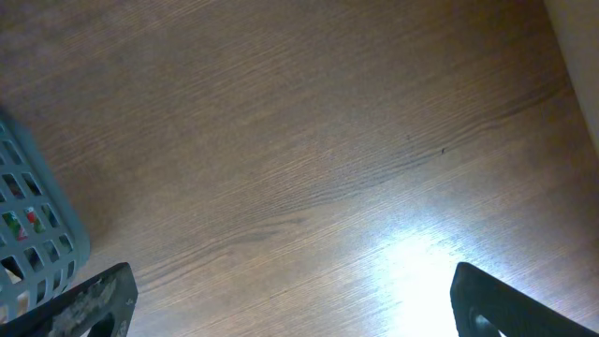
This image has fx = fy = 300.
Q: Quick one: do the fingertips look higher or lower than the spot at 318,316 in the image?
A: higher
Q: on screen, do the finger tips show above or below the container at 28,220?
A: below
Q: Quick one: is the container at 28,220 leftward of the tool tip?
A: yes
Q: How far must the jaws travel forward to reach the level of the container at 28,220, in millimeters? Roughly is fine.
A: 159 mm
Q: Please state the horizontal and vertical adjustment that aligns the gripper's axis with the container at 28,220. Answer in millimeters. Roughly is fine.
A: left: 249 mm, down: 89 mm
